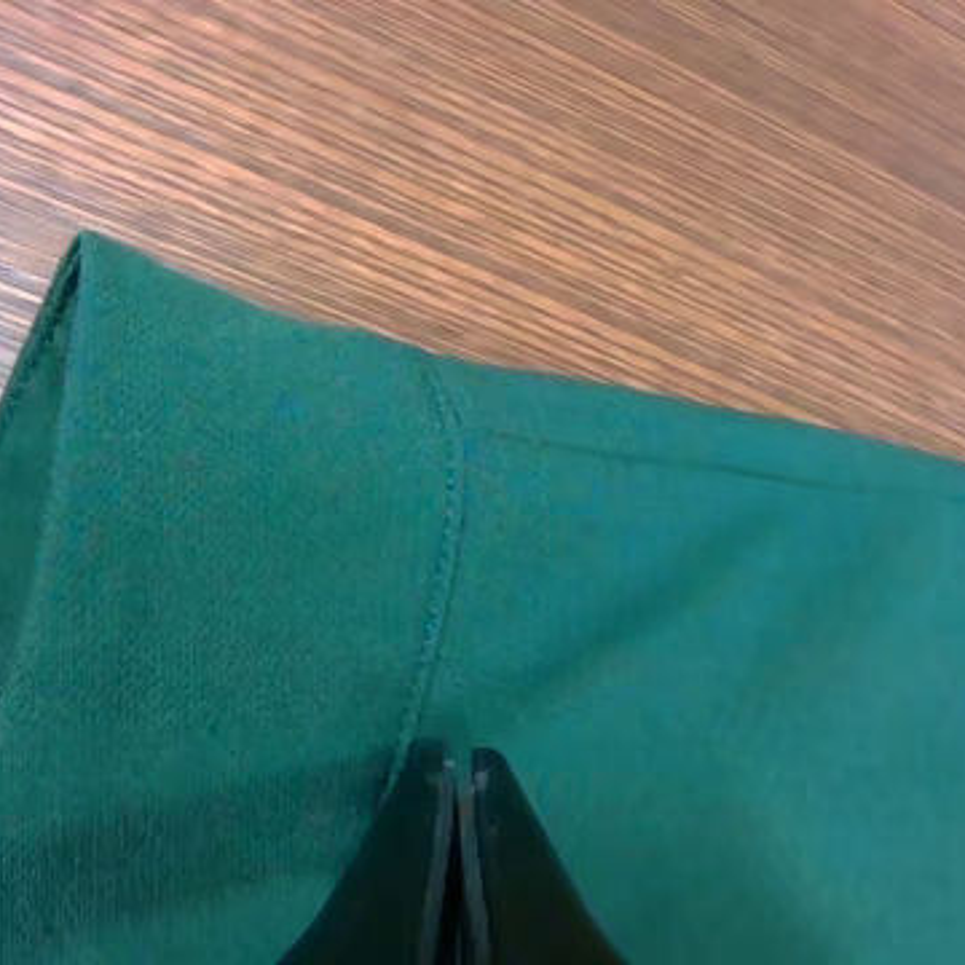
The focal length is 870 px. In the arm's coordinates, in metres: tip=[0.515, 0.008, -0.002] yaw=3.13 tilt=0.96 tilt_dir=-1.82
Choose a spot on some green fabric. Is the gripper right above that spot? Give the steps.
Green fabric: pixel (896, 711)
Where the gripper would land: (431, 801)
Offset right in the image ~ 0.075 m
Offset up in the image ~ 0.017 m
Image right, in the arm's axes = (cos(yaw), sin(yaw)) = (cos(3.13), sin(3.13)) = (-1.000, 0.012)
Image up, in the arm's axes = (-sin(yaw), cos(yaw)) = (-0.012, -1.000)
Move = offset right * image right + offset up * image up = 0.075 * (-1.000, 0.012) + 0.017 * (-0.012, -1.000) = (-0.075, -0.016) m
Goal = tip + move = (0.515, 0.008) + (-0.075, -0.016) = (0.440, -0.008) m
Distance to move = sqrt((-0.075)**2 + (-0.016)**2) = 0.077 m
Lined up (within 0.02 m)? 0.077 >= 0.02, so no
